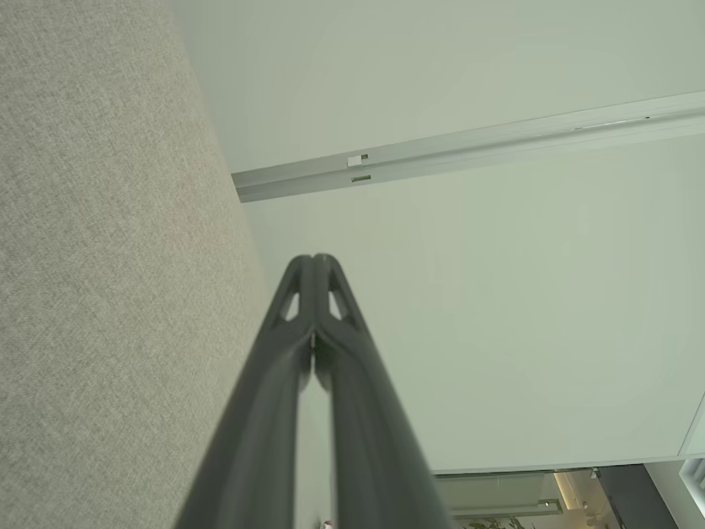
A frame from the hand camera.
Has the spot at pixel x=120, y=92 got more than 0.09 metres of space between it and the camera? yes
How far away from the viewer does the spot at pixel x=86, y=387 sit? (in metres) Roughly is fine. 0.17
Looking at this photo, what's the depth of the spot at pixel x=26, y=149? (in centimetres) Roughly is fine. 15
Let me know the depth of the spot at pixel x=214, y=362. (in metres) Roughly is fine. 0.30
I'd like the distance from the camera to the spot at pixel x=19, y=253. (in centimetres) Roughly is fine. 14
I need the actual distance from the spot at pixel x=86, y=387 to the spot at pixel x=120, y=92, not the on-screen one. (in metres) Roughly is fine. 0.16
